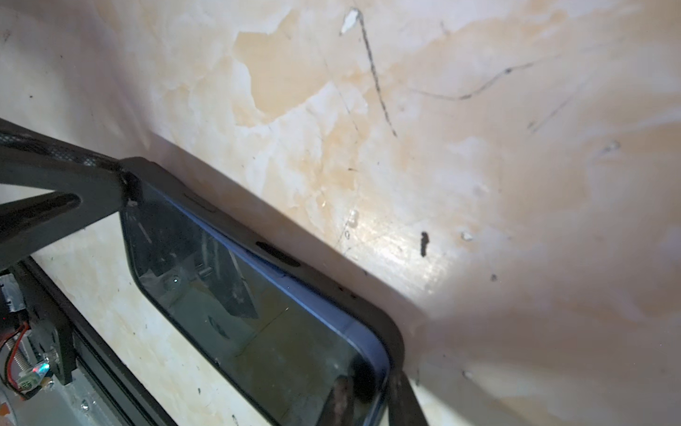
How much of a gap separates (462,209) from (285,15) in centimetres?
7.9

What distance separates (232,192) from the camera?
0.443 ft

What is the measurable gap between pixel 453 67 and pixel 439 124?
13mm

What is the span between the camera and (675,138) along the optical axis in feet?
0.181

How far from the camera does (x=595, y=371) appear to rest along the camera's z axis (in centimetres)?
7.1

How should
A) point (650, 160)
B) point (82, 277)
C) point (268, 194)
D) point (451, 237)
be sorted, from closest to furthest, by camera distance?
point (650, 160)
point (451, 237)
point (268, 194)
point (82, 277)

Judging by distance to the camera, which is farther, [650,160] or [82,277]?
[82,277]

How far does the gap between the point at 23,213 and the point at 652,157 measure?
0.719 ft

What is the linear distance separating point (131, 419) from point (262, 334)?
0.215m

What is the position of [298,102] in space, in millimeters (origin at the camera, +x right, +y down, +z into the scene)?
(-14, -34, 106)

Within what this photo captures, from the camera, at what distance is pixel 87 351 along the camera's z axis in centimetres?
28.4

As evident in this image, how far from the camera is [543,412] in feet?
0.262

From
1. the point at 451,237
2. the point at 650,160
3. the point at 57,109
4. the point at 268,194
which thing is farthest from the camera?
the point at 57,109

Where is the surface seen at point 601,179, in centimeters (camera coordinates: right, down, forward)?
(5.6, -0.7, 6.3)

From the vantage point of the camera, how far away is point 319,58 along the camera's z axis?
0.098 meters

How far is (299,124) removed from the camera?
108 mm

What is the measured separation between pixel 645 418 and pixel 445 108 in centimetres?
8.2

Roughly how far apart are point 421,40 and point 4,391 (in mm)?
806

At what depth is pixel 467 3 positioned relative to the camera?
0.071 m

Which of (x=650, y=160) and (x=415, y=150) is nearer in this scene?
(x=650, y=160)

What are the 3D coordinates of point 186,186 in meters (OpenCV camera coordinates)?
(-0.070, -0.012, 0.153)

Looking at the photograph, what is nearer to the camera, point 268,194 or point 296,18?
point 296,18

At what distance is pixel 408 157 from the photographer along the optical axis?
87mm
